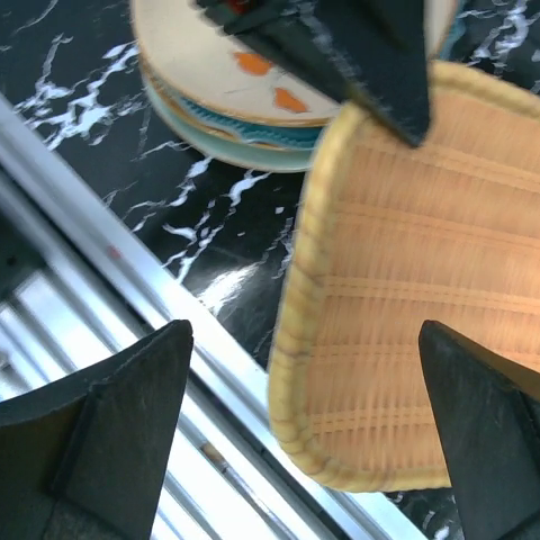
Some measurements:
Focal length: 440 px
camera range to the woven plate at (498, 231) - 23 cm
the woven plate at (498, 231) left/right from fingers - right: 10 cm
